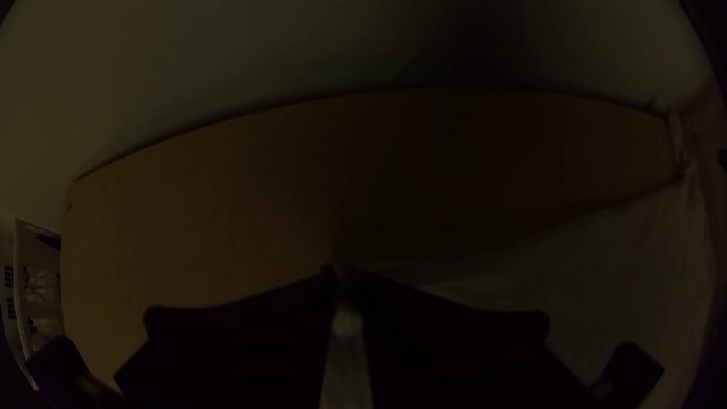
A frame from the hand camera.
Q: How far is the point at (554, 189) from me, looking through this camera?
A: 12.7 centimetres
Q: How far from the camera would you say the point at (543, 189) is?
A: 12.7 centimetres
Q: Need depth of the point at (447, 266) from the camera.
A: 11.4 centimetres
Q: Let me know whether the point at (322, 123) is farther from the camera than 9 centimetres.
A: yes
